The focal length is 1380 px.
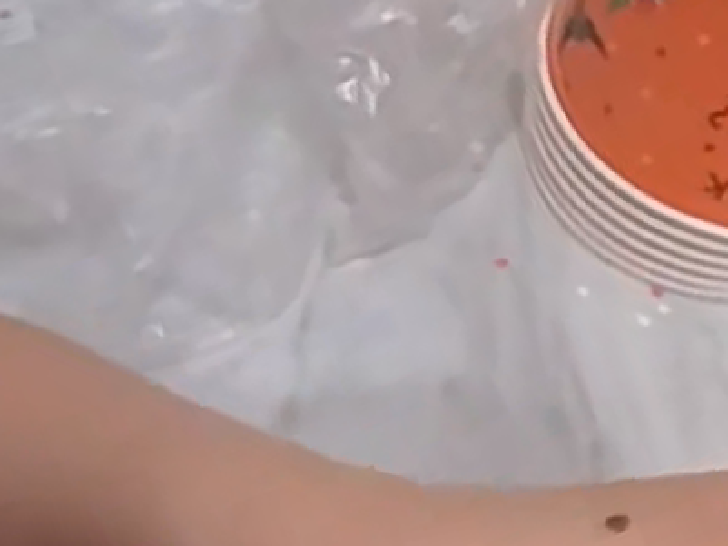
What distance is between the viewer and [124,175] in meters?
0.502

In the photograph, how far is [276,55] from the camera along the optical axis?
1.742 feet

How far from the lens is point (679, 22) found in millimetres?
446

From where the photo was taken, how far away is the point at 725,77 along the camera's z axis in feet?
1.463

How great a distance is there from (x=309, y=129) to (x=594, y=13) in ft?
0.409

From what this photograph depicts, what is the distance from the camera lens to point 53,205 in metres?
0.503

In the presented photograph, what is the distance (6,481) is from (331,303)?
0.219 metres

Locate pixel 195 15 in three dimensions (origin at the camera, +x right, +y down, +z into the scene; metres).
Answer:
(-0.065, -0.099, 0.525)

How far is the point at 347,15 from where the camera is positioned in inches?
18.98

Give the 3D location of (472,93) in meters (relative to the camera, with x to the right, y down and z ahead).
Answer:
(0.040, -0.067, 0.508)

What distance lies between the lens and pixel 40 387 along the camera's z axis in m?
0.332

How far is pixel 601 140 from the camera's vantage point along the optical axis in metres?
0.504

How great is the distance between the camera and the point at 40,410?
32.5 centimetres

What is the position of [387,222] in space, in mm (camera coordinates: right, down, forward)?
(9, -20, 531)
